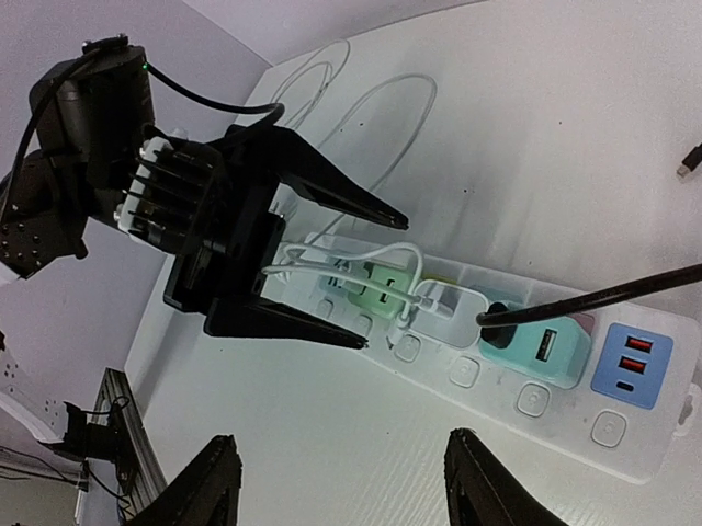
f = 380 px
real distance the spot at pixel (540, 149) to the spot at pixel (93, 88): 28 cm
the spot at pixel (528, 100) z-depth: 26 cm
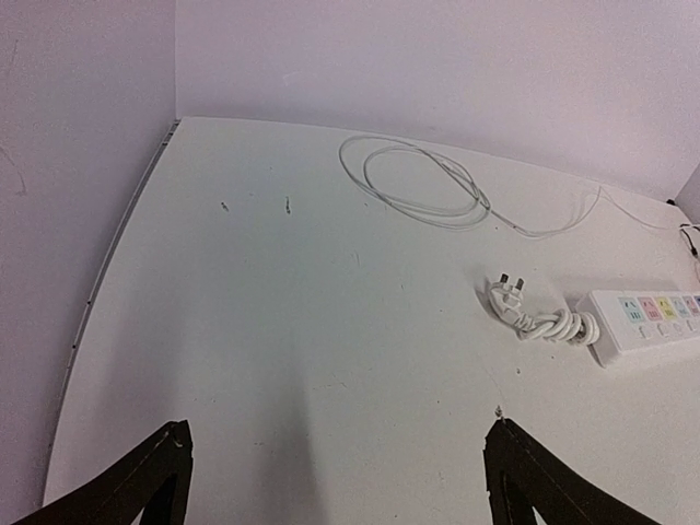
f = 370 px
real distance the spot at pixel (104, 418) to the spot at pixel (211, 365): 8 cm
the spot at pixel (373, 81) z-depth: 48 cm
